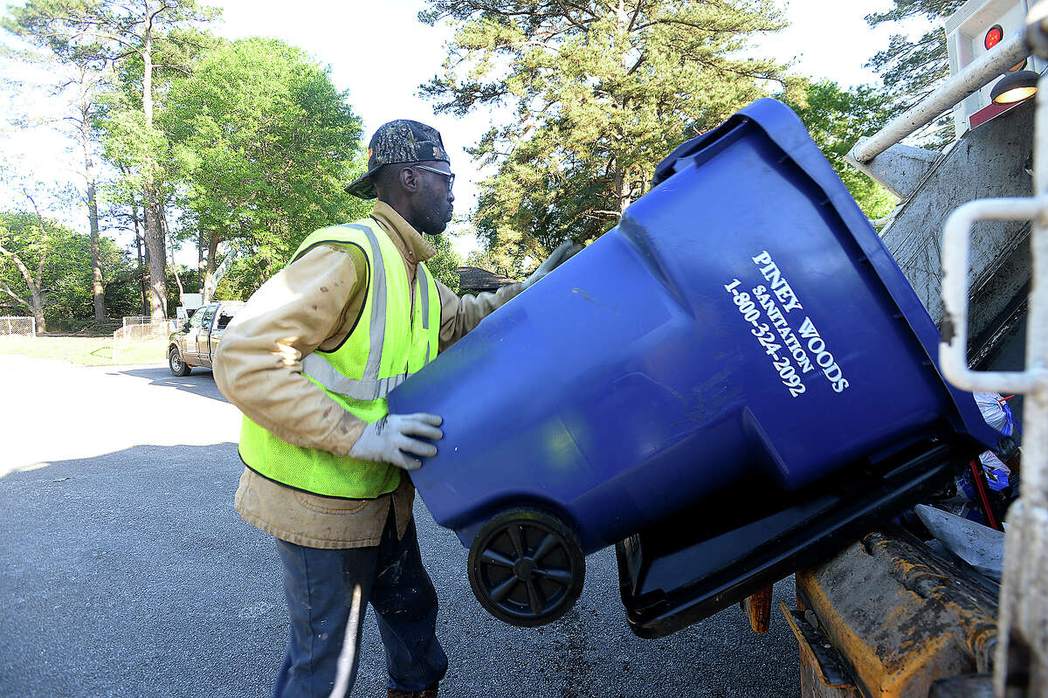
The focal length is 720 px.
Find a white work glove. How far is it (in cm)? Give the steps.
Position in the image: (398, 440)
Opposite edges: (349, 451), (442, 431)
Apparent span = sqrt((442 - 349)^2 + (451 - 431)^2) = 95 px
True span ≈ 20.0 cm
Depth = focal length * true span / apparent span = 720 * 20.0 / 95 = 151.6 cm
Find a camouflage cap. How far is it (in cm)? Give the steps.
Position in the image: (398, 151)
Opposite edges: (346, 188), (434, 127)
Apparent span = sqrt((434 - 346)^2 + (188 - 127)^2) = 107 px
True span ≈ 28.5 cm
Depth = focal length * true span / apparent span = 720 * 28.5 / 107 = 191.8 cm
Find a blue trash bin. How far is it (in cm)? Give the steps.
Position in the image: (691, 355)
Opposite edges: (414, 481), (892, 263)
Apparent span = sqrt((892 - 414)^2 + (481 - 263)^2) = 525 px
True span ≈ 99.3 cm
Depth = focal length * true span / apparent span = 720 * 99.3 / 525 = 136.2 cm
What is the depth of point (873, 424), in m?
1.314
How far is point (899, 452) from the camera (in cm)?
137.2
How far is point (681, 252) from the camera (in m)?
1.382
